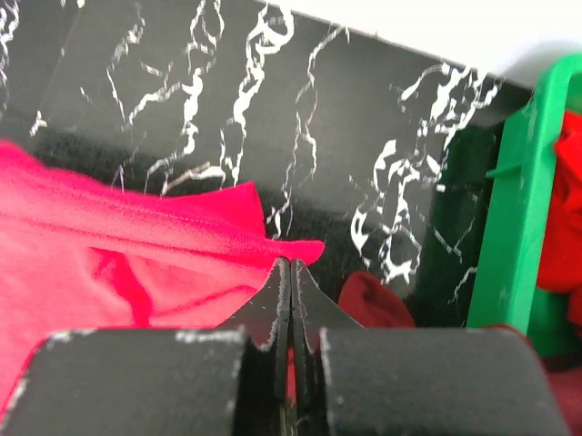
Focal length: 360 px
please estimate depth for the surface at (317, 239)
[A] 23.9 cm
[B] 48.6 cm
[C] 99.0 cm
=> A
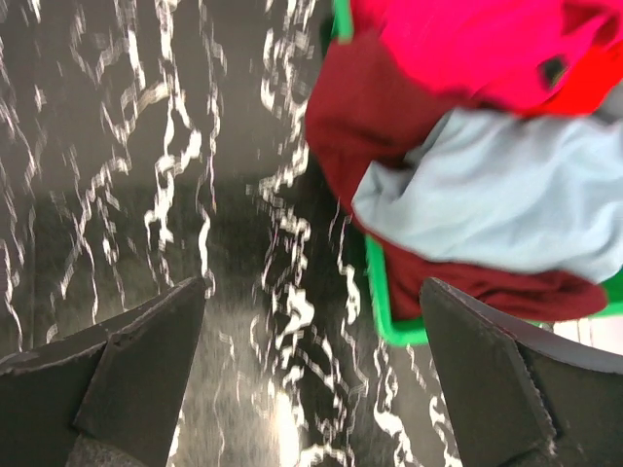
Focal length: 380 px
please estimate depth for the surface at (289, 280)
[A] 37.5 cm
[B] 54.9 cm
=> A
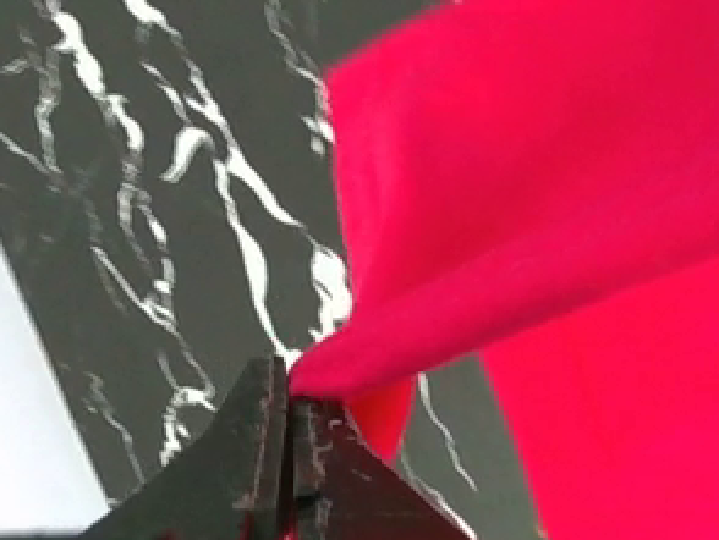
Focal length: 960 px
please estimate depth for the surface at (101, 309)
[A] 142.5 cm
[B] 69.0 cm
[C] 33.4 cm
[D] 16.2 cm
=> C
